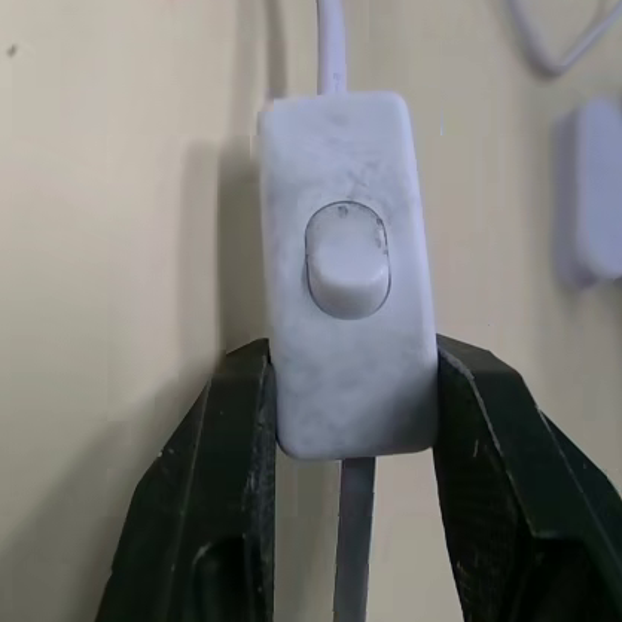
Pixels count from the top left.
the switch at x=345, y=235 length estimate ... 1.8 centimetres
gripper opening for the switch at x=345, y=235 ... 1.2 centimetres
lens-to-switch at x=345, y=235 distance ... 8.5 centimetres
